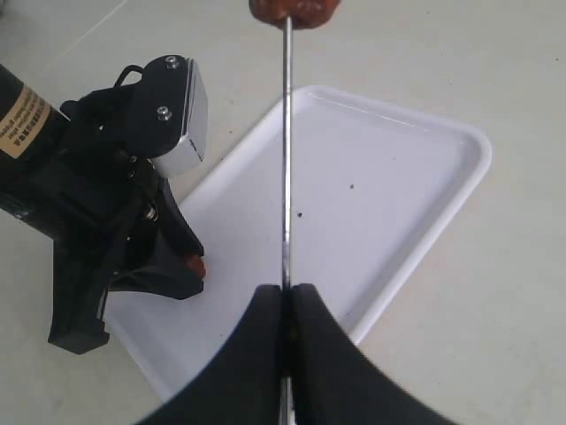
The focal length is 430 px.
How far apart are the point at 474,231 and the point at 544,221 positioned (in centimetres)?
3.7

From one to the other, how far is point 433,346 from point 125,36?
0.62 metres

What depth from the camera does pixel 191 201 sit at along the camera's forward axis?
1.202 feet

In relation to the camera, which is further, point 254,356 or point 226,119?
point 226,119

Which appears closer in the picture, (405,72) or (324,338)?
(324,338)

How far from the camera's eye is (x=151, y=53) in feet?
1.93

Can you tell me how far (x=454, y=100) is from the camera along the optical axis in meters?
0.33

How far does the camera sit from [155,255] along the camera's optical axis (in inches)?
9.48

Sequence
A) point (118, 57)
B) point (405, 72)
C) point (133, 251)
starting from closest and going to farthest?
point (133, 251) → point (405, 72) → point (118, 57)

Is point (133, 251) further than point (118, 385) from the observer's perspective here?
No

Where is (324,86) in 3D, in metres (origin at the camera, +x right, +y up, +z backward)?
(0.038, 0.098, -0.391)

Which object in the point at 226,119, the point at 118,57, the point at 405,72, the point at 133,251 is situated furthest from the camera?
the point at 118,57

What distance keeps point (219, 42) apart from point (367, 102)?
25.2 centimetres

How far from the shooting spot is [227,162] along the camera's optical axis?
0.38 metres

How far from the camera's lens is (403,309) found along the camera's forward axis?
0.25 meters

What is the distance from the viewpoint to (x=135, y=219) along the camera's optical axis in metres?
0.22

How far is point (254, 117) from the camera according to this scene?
41.6 cm

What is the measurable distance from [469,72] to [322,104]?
119mm

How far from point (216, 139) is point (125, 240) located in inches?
8.76

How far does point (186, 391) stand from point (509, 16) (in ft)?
1.30

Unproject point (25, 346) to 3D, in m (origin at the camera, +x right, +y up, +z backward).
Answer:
(-0.207, -0.122, -0.355)

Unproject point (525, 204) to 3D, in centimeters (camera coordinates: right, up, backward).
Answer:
(14.5, -0.6, -26.1)

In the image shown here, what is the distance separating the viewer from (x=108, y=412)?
0.950 ft
